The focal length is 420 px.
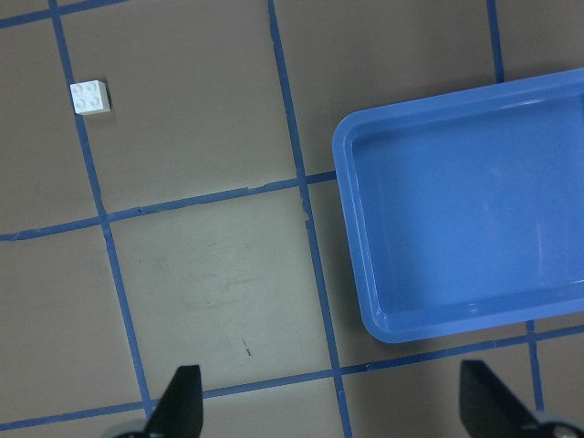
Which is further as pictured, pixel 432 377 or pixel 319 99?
pixel 432 377

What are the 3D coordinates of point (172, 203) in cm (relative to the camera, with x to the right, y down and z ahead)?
(-14.6, -2.0, 50.5)

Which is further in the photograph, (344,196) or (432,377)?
(432,377)

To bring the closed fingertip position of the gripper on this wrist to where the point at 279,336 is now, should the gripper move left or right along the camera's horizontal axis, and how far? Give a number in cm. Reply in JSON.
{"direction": "left", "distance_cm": 3.1}

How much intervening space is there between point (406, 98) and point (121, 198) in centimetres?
35.5

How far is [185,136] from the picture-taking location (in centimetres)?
49.6

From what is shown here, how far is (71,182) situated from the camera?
505 mm

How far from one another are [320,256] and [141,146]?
0.249 meters

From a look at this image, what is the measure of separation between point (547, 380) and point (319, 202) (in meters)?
0.357

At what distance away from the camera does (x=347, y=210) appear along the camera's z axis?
0.473 metres

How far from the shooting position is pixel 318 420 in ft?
1.748

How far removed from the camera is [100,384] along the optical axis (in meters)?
0.533

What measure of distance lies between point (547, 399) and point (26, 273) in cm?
66.3

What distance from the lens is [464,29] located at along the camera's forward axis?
1.561ft

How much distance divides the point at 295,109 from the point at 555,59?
0.982ft

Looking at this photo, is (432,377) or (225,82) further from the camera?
(432,377)

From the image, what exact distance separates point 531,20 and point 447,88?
117mm

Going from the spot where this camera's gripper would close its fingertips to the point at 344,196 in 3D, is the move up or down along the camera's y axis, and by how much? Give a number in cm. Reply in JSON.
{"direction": "up", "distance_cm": 8.4}

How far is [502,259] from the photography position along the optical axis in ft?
1.648

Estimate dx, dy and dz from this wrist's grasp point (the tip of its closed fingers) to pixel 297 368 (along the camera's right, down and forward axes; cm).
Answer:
(-0.8, 12.6, 36.5)

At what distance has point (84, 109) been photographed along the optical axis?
0.478 meters

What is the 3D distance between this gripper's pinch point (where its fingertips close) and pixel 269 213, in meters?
0.353

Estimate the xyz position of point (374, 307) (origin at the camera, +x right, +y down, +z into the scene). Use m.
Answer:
(0.095, 0.104, 0.503)

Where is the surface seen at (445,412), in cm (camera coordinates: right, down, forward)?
(18.9, 24.0, 52.7)

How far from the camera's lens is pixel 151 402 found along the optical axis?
535mm
